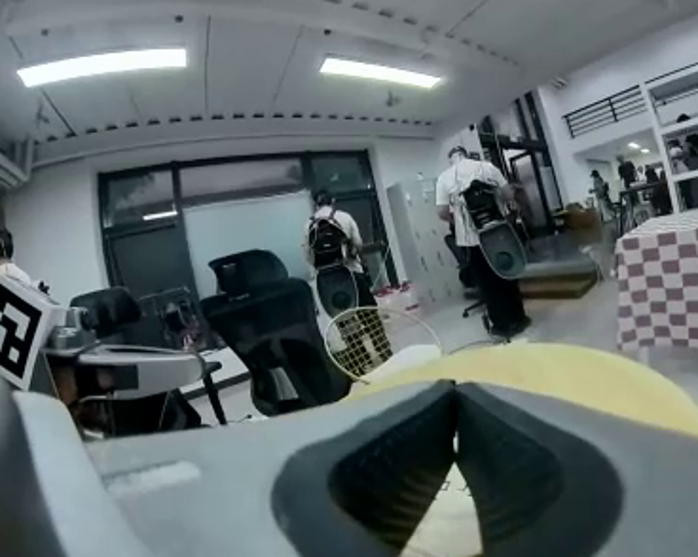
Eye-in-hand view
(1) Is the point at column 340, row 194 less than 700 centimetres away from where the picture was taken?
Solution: yes
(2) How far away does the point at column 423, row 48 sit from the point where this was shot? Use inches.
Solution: 84.7 inches
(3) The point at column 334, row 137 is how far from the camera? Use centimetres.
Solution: 392.6 centimetres
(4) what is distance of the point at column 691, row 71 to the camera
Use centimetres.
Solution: 81.8 centimetres
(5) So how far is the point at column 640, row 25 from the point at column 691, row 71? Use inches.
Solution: 46.2 inches
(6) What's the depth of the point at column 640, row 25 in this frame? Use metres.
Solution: 1.250 metres
